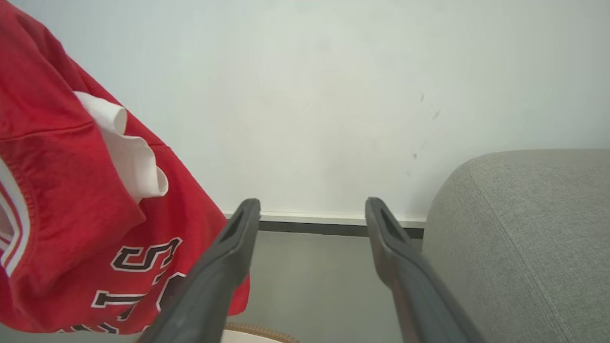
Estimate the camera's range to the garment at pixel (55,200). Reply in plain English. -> Maybe 6.1 inches.
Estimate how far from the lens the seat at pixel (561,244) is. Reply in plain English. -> Depth: 9.1 inches.
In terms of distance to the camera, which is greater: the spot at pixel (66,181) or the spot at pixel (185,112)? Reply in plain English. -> The spot at pixel (185,112) is more distant.
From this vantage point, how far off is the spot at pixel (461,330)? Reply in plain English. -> Roughly 2.0 inches.
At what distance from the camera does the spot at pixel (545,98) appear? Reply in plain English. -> Looks like 18.5 inches.
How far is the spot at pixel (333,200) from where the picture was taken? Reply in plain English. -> Around 26.9 inches.
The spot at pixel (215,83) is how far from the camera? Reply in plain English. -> Close to 23.7 inches.
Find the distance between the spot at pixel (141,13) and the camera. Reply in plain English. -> The depth is 22.1 inches.
